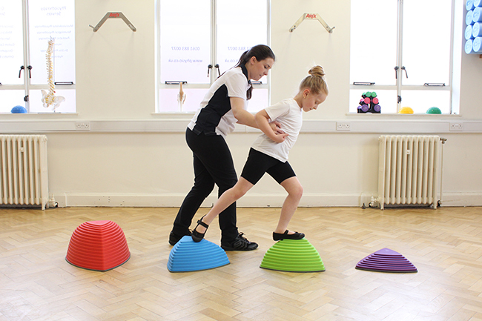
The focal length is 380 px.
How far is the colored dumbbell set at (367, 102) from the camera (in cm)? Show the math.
Edges: (357, 108), (381, 108)
Physical size ~ 26.0 cm
Size in pixels = 381 - 357 = 24 px
Distance = focal length * physical size / size in pixels = 380 * 26.0 / 24 = 411.7 cm
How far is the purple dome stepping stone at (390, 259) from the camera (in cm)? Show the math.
Edges: (355, 265), (417, 270)
Physical size ~ 35.2 cm
Size in pixels = sqrt((417 - 355)**2 + (270 - 265)**2) = 62 px
Distance = focal length * physical size / size in pixels = 380 * 35.2 / 62 = 215.7 cm
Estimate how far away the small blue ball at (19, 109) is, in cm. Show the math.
Edges: (10, 111), (26, 111)
Physical size ~ 17.4 cm
Size in pixels = 26 - 10 = 16 px
Distance = focal length * physical size / size in pixels = 380 * 17.4 / 16 = 413.2 cm
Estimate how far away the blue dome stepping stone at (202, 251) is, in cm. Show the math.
Edges: (167, 263), (229, 259)
Physical size ~ 35.3 cm
Size in pixels = sqrt((229 - 167)**2 + (263 - 259)**2) = 62 px
Distance = focal length * physical size / size in pixels = 380 * 35.3 / 62 = 216.4 cm
